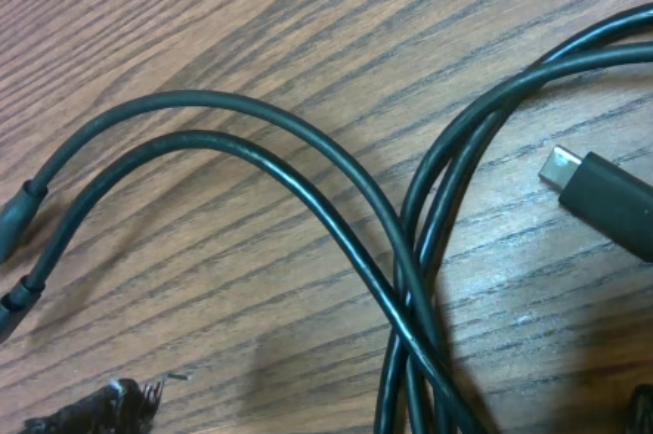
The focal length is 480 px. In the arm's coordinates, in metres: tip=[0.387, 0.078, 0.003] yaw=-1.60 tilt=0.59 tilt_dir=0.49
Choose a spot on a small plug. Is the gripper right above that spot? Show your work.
Small plug: pixel (9, 310)
Where the gripper would land: (412, 392)
Offset right in the image ≈ -0.129 m
Offset up in the image ≈ 0.014 m
Image right, in the arm's axes = (cos(yaw), sin(yaw)) = (cos(-1.60), sin(-1.60)) = (-0.029, -1.000)
Image up, in the arm's axes = (-sin(yaw), cos(yaw)) = (1.000, -0.029)
Move = offset right * image right + offset up * image up = -0.129 * (-0.029, -1.000) + 0.014 * (1.000, -0.029) = (0.018, 0.129) m
New position = tip + move = (0.387, 0.078) + (0.018, 0.129) = (0.405, 0.207) m
Distance to move = sqrt(0.018^2 + 0.129^2) = 0.130 m
Lined up (within 0.02 m)? 0.130 >= 0.02, so no
